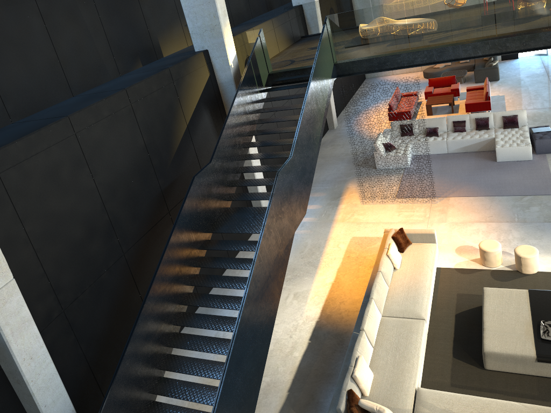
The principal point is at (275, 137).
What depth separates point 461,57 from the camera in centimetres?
1015

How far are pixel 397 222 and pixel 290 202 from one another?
4.05 metres

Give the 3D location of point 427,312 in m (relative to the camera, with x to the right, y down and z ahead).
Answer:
(2.56, 2.94, 7.94)

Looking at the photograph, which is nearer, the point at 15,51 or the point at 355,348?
the point at 355,348

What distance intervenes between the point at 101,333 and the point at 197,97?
5122 millimetres

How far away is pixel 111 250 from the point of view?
26.0 feet

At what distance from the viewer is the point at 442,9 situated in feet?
83.9

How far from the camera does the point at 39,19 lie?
8.55 metres

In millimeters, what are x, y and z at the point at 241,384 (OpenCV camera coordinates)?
(-464, 3361, 6416)

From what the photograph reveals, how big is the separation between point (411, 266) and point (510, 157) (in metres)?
5.53

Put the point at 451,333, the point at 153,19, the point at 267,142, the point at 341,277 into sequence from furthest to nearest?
the point at 153,19 → the point at 267,142 → the point at 341,277 → the point at 451,333

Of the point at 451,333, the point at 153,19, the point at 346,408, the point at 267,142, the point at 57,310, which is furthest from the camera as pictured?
the point at 153,19

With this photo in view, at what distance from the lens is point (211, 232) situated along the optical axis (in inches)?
351

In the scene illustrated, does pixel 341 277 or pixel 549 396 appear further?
pixel 341 277

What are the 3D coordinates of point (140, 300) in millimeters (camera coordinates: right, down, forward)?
(-2424, 2927, 8458)

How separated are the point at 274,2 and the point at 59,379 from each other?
14.5m

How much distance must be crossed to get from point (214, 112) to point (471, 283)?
21.3 feet

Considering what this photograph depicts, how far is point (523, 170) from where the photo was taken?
477 inches

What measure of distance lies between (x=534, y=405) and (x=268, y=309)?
3.71 metres

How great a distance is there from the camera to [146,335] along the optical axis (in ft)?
23.9

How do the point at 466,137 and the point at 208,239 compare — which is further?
the point at 466,137

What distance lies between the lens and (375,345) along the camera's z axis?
7.46 meters

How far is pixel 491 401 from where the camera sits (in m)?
6.14
